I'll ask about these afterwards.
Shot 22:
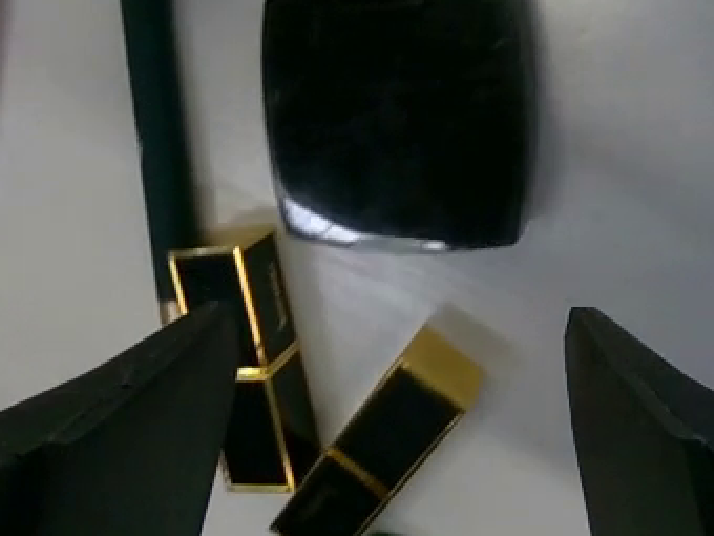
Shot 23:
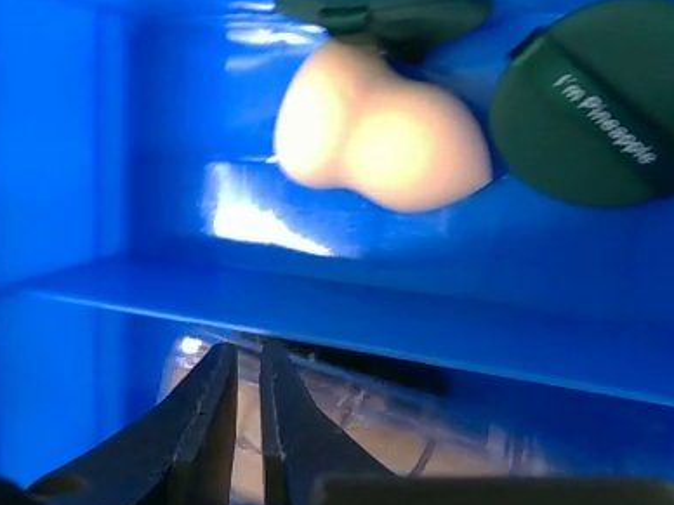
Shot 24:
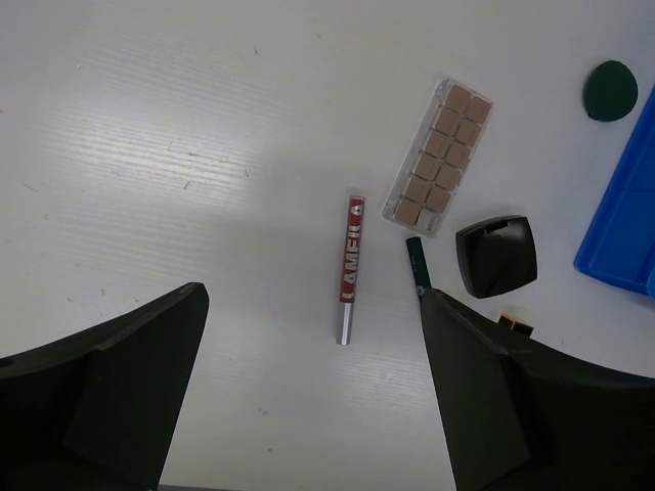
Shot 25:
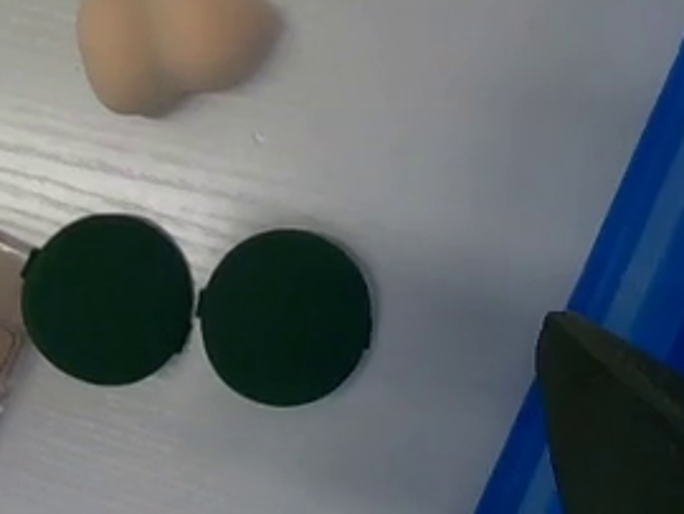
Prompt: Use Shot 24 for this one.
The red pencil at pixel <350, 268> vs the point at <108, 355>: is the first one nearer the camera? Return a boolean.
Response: false

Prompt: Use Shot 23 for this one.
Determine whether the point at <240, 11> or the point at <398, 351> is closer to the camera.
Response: the point at <398, 351>

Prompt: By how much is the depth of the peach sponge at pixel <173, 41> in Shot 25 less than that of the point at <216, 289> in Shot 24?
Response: 6.0 cm

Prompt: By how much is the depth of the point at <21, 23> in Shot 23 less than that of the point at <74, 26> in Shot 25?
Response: 13.2 cm

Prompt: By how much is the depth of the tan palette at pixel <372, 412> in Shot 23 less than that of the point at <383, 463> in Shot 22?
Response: 4.3 cm

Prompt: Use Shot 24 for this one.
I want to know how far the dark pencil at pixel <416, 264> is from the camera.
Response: 35.8 cm

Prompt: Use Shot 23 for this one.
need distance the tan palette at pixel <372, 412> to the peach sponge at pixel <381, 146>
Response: 7.0 cm

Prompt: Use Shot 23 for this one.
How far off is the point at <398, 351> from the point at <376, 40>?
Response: 7.8 cm

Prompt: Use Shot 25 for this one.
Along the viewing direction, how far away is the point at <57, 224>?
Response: 31.1 cm

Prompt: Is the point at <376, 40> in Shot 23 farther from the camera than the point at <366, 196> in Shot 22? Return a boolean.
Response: false

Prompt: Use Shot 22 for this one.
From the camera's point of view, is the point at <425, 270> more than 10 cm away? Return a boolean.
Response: true

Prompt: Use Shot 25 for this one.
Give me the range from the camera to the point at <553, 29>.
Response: 30.6 cm

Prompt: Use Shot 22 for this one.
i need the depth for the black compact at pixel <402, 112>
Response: 19.5 cm

